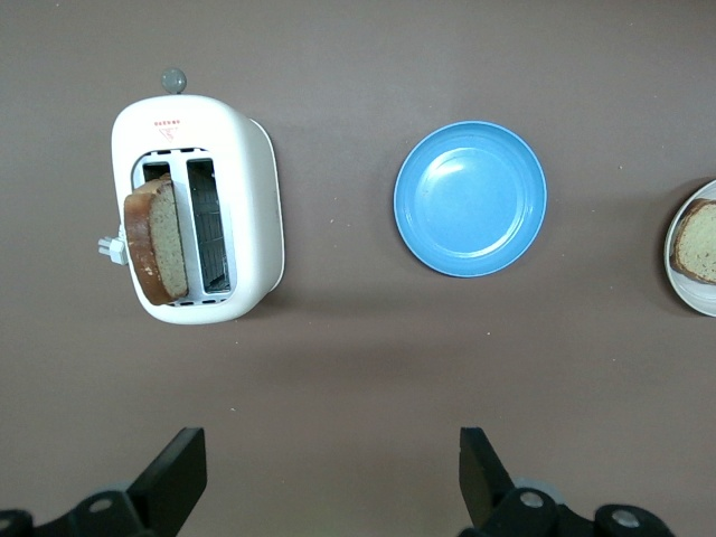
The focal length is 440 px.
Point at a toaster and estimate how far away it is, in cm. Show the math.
Location: (215, 151)
Opposite edges: (191, 95), (191, 323)
Span in pixels = 323 - 95 = 228 px
Actual span ≈ 21.8 cm
Distance from the camera = focal length * actual span / span in pixels = 440 * 21.8 / 228 = 42.1 cm
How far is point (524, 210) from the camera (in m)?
0.571
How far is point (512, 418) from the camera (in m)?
0.636
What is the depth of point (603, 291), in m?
0.607
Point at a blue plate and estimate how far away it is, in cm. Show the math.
Location: (471, 187)
Opposite edges: (470, 121), (470, 276)
Span in pixels = 276 - 121 = 155 px
Actual span ≈ 19.9 cm
Distance from the camera = focal length * actual span / span in pixels = 440 * 19.9 / 155 = 56.5 cm
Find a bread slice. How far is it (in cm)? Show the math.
Location: (150, 206)
Opposite edges: (145, 183), (163, 304)
Span in pixels = sqrt((163 - 145)^2 + (304 - 183)^2) = 122 px
Actual span ≈ 10.5 cm
Distance from the camera = focal length * actual span / span in pixels = 440 * 10.5 / 122 = 37.9 cm
